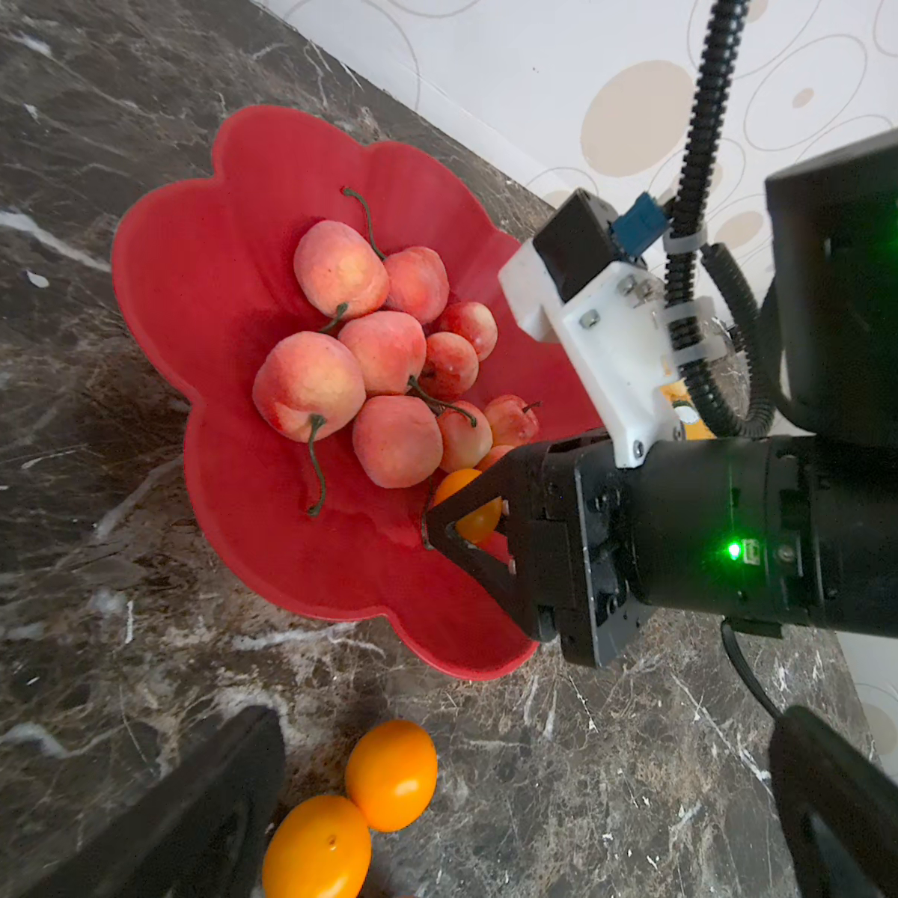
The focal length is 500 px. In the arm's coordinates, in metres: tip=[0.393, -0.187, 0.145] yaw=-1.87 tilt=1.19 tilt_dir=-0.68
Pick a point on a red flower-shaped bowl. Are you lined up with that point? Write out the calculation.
Red flower-shaped bowl: pixel (248, 233)
Where the gripper would land if lowered vertically: (265, 762)
Error right in the image ~ -0.069 m
Error up in the image ~ 0.176 m
Image right, in the arm's axes = (cos(yaw), sin(yaw)) = (cos(-1.87), sin(-1.87)) = (-0.295, -0.956)
Image up, in the arm's axes = (-sin(yaw), cos(yaw)) = (0.956, -0.295)
Move = error right * image right + error up * image up = -0.069 * (-0.295, -0.956) + 0.176 * (0.956, -0.295) = (0.189, 0.014) m
Goal = tip + move = (0.393, -0.187) + (0.189, 0.014) = (0.582, -0.173) m
Distance to move = sqrt(0.189**2 + 0.014**2) = 0.190 m
Lined up (within 0.02 m)? 0.190 >= 0.02, so no
